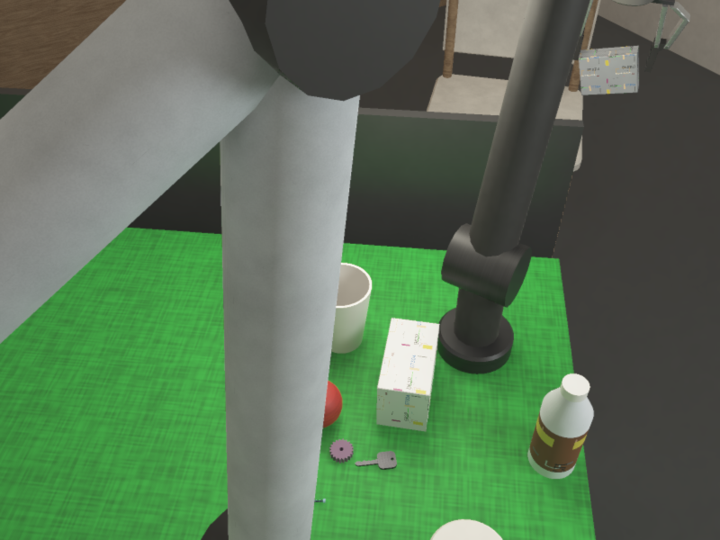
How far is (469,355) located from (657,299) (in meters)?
1.381

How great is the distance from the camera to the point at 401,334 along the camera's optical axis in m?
0.942

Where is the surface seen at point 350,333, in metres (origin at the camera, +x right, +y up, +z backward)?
(-0.013, -0.088, -0.986)

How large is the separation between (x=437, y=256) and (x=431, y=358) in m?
0.292

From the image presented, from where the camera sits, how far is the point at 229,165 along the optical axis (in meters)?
0.333

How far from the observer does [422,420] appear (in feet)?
2.980

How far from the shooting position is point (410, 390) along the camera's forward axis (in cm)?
87.6

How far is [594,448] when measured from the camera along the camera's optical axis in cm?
176.1

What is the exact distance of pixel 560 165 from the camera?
45.30 inches

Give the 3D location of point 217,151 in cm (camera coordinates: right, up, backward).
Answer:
(-24.3, 20.2, -121.1)

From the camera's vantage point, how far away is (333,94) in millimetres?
286

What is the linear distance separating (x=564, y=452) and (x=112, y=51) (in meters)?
0.720

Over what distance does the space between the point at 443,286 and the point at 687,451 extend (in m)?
1.021

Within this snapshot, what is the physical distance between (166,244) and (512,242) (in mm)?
607

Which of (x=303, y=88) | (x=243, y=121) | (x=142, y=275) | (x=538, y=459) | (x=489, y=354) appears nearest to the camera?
(x=303, y=88)

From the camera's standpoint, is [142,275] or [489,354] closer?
[489,354]

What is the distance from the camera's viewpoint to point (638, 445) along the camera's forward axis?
1766mm

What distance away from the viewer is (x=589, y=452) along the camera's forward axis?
1754mm

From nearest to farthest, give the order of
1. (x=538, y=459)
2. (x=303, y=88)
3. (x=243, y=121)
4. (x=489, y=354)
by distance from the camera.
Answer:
1. (x=303, y=88)
2. (x=243, y=121)
3. (x=538, y=459)
4. (x=489, y=354)

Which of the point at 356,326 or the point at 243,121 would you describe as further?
the point at 356,326

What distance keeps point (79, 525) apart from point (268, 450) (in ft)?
1.661

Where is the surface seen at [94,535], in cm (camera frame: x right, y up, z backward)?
(-30.9, -30.8, -82.4)
